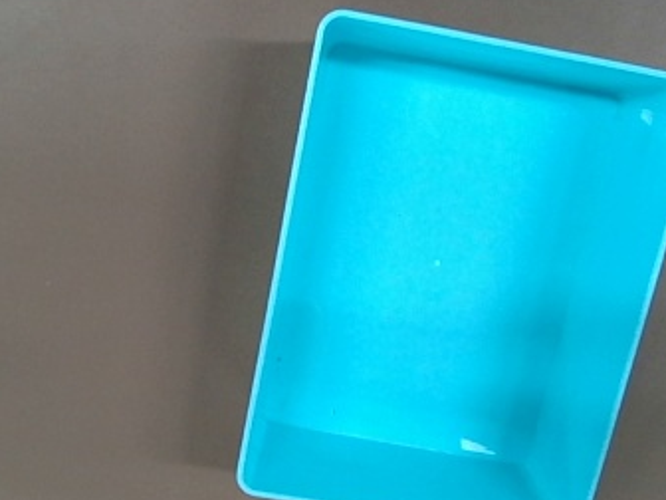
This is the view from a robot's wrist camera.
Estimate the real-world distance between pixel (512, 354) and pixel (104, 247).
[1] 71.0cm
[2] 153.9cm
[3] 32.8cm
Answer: 3
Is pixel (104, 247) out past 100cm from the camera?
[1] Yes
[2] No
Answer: 2
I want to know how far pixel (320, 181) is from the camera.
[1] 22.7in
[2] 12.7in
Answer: 1
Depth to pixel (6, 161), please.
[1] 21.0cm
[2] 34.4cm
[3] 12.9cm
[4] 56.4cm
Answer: 4
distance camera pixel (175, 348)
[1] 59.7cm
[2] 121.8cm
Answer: 1
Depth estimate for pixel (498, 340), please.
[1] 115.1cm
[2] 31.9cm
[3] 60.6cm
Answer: 3
